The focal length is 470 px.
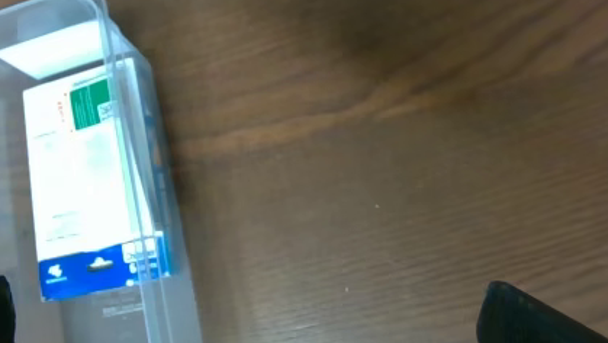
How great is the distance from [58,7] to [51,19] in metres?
0.014

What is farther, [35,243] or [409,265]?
[35,243]

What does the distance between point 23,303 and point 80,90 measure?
0.182m

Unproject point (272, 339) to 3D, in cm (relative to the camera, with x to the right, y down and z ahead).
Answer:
(-2.4, 12.0, 34.5)

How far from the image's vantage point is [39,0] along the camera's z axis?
0.958 ft

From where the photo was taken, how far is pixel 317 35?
1.219 ft

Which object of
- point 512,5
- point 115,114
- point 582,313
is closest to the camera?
point 115,114

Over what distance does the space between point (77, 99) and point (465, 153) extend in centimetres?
28.6

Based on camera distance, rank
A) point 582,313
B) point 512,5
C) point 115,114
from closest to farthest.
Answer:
1. point 115,114
2. point 582,313
3. point 512,5

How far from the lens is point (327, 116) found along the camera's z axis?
36.2 cm

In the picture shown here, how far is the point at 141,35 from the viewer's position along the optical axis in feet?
1.268

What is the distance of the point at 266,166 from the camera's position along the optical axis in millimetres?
362

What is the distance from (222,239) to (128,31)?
0.198 metres

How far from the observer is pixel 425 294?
34.0cm

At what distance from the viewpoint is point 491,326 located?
9.8cm

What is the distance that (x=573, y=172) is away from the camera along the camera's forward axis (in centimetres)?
34.1

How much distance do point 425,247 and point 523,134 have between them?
0.104 metres

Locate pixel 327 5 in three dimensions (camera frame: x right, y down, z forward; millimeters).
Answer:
(18, -133, 374)

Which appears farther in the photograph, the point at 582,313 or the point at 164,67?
the point at 164,67

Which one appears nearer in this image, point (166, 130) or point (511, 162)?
point (511, 162)

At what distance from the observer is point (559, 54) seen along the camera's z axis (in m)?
0.352

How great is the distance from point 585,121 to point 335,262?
19.7cm

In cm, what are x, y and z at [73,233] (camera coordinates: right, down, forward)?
(-17.0, 4.6, 33.1)
